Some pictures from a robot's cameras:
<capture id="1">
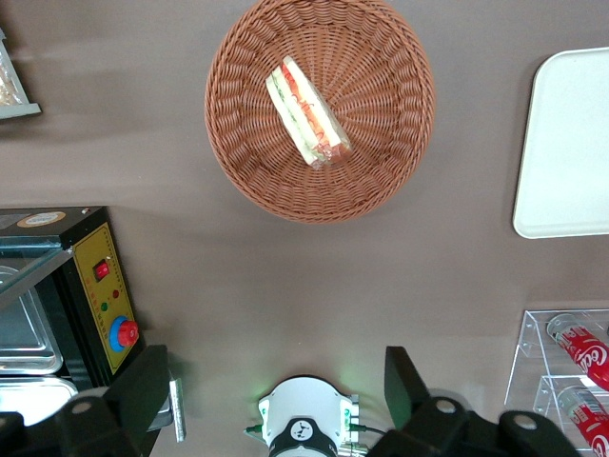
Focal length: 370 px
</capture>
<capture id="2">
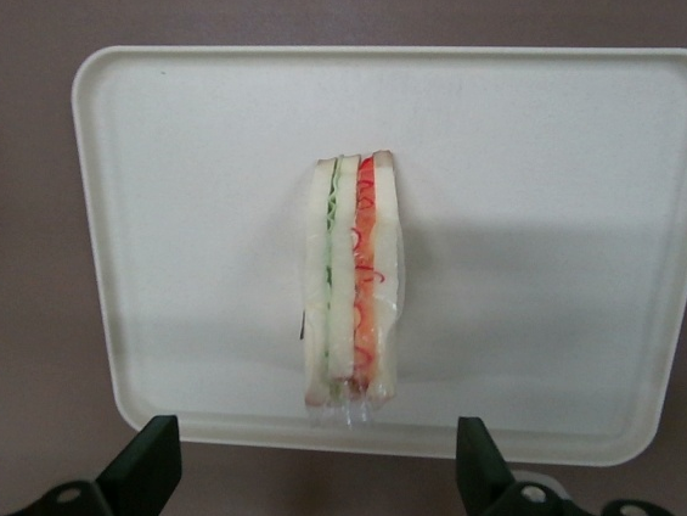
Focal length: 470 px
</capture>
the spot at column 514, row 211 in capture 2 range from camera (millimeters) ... 289
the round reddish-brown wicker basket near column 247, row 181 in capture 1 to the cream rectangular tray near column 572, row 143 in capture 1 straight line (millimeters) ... 466
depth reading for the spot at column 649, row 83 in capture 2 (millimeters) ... 264
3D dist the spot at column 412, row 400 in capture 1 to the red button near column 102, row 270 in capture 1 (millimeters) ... 578
